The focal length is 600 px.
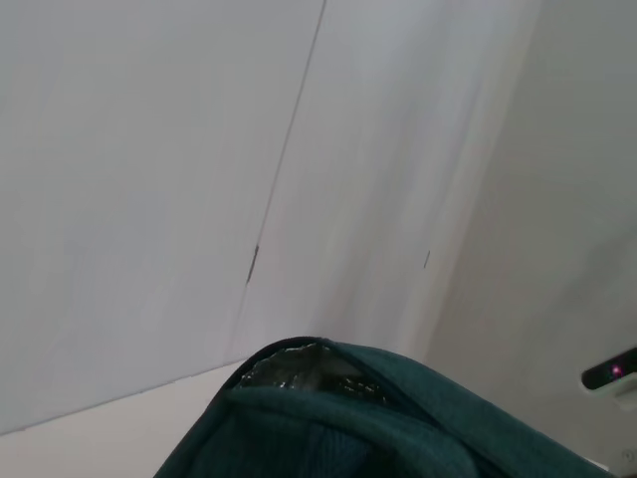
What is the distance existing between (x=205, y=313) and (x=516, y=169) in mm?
1090

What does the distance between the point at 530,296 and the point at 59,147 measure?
4.175 ft

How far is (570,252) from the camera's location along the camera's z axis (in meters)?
1.417

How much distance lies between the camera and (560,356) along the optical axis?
55.80 inches

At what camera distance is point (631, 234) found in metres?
1.370

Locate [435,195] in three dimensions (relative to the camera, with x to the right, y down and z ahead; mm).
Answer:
(236, -88, 1161)

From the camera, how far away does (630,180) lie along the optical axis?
1376mm

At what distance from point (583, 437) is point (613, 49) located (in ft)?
2.925

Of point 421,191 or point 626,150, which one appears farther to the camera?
point 626,150

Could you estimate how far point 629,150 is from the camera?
1.379 metres

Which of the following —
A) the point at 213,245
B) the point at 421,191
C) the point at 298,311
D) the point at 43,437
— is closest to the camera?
the point at 43,437

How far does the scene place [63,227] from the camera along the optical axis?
413 mm

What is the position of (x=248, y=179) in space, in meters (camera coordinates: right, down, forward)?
(-0.062, -0.060, 0.588)

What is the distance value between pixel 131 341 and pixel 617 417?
48.50 inches

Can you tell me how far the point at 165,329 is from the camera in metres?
0.550

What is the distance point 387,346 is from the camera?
1203 mm

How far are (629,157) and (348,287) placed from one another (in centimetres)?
84.7

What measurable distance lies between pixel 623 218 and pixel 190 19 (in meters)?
1.220

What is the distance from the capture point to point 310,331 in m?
0.840

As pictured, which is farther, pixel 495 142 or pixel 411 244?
pixel 495 142

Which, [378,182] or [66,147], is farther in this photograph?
[378,182]

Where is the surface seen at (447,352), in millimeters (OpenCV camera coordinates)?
(339, 277, 1526)

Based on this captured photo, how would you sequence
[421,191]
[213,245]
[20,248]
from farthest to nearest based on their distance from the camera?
[421,191], [213,245], [20,248]
